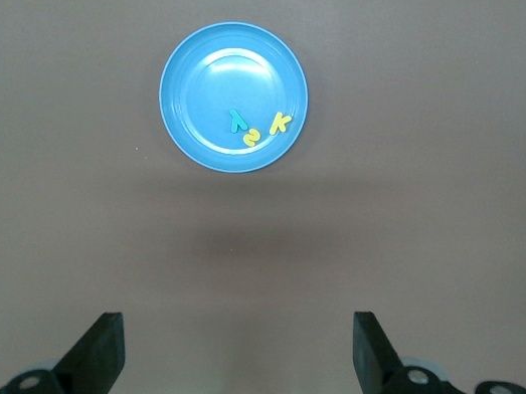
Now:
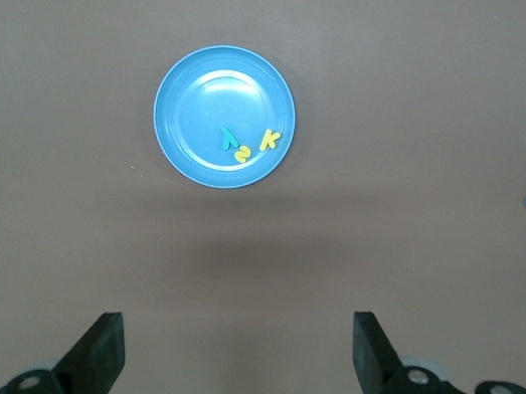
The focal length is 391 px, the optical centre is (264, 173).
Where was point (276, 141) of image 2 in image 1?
[286, 124]
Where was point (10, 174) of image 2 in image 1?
[9, 153]
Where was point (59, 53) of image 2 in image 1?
[61, 27]
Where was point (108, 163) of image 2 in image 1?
[111, 144]
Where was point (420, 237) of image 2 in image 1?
[433, 227]
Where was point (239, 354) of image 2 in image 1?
[243, 342]
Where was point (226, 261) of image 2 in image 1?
[232, 248]
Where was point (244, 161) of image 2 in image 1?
[253, 144]
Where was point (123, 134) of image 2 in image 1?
[127, 113]
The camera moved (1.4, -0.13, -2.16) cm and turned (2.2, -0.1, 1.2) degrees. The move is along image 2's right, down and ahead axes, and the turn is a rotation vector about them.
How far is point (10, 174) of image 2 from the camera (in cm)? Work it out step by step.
Match in image 1: (9, 153)
Lens distortion: small
Corrected for the turn = (9, 153) rotated by (-2.2, 0.1, -1.2) degrees = (10, 173)
Shift in y = 173 - 174 = -1 px, too small to triangulate
Depth by eye ≈ 58.4 cm
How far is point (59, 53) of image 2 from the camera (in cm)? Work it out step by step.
Match in image 1: (61, 27)
Lens distortion: small
Corrected for the turn = (61, 27) rotated by (-2.2, 0.1, -1.2) degrees = (62, 48)
Shift in y = 48 - 53 = -5 px, too small to triangulate
Depth by eye ≈ 55.5 cm
